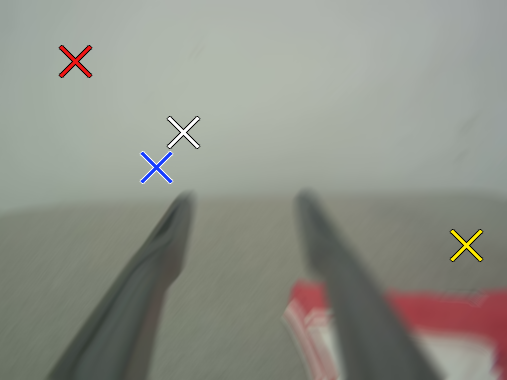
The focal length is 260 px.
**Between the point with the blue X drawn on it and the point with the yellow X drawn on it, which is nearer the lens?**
The point with the yellow X drawn on it.

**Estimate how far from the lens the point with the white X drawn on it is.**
59.5 centimeters.

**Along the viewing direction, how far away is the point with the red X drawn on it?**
49.9 centimeters.

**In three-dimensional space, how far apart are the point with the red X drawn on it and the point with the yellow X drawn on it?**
76.9 centimeters.

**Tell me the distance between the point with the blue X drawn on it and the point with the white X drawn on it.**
11.2 centimeters.

